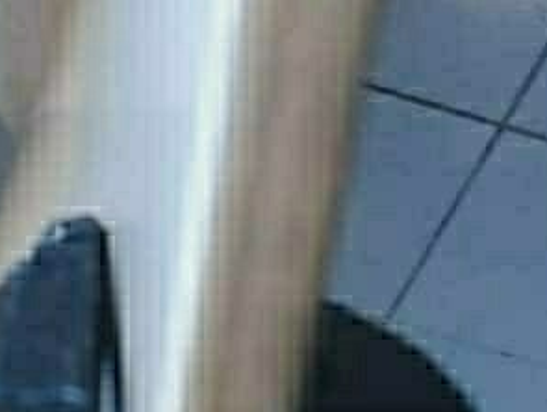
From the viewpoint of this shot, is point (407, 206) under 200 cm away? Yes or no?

Yes

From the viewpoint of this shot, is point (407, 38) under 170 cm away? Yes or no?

Yes

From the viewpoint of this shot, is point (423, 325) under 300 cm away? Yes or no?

Yes

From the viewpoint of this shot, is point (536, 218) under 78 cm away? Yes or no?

No

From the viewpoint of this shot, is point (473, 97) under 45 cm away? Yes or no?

No

